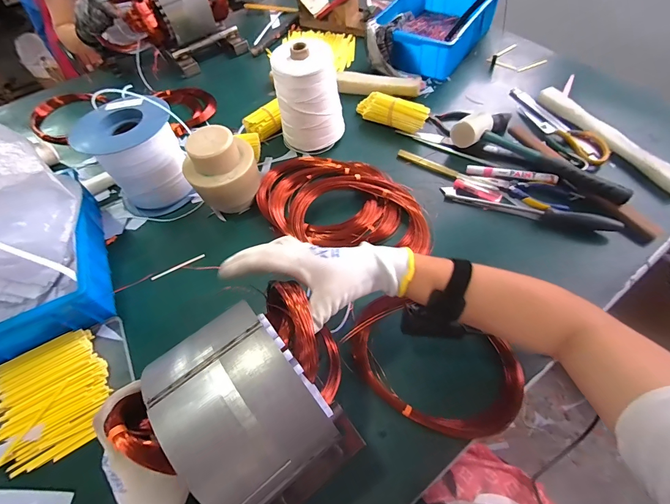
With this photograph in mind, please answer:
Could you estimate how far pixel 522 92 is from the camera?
0.706 meters

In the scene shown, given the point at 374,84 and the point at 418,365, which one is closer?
the point at 418,365

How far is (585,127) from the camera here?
630mm

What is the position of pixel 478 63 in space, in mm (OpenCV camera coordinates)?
(333, -436, 802)

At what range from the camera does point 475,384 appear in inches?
17.09

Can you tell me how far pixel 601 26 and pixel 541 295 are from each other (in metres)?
1.555

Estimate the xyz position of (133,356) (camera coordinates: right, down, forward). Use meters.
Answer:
(-0.279, 0.145, 0.484)

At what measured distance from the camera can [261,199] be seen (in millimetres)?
587

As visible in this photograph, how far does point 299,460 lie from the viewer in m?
0.269

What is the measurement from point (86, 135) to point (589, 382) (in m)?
0.748

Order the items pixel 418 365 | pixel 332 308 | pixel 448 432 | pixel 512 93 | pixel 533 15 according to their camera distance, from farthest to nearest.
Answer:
pixel 533 15
pixel 512 93
pixel 418 365
pixel 448 432
pixel 332 308

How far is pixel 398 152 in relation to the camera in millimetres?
646

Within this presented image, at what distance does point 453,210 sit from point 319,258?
332mm

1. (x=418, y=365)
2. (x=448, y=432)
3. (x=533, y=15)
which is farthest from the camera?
(x=533, y=15)

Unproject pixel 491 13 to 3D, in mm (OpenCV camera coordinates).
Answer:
(382, -579, 839)

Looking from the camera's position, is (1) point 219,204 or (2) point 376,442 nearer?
(2) point 376,442

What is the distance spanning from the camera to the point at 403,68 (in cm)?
77.8

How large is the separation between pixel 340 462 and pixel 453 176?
0.473 meters

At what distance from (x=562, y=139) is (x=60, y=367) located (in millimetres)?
872

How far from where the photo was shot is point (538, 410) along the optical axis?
1073mm

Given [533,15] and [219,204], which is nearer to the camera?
[219,204]

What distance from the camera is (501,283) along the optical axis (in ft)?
1.119

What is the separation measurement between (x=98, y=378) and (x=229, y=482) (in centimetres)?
32.6
